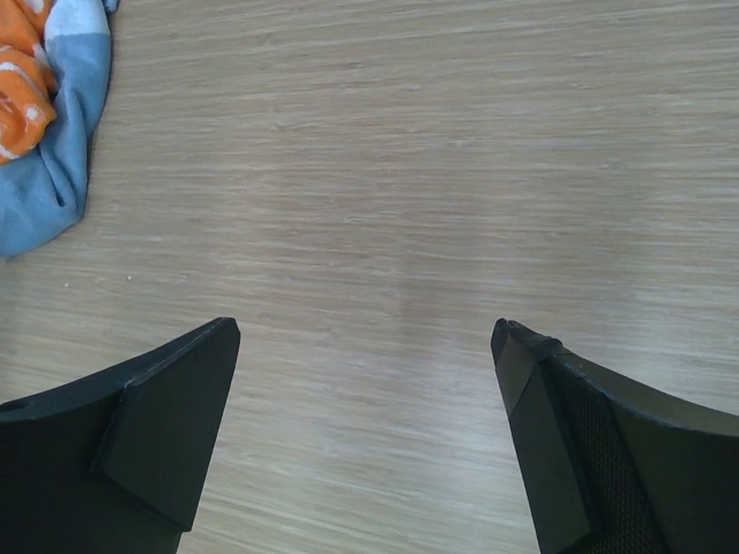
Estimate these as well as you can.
fingertip plane to the blue towel at 42,184 (cm) = 25.6
left or right the blue towel at 42,184 = left
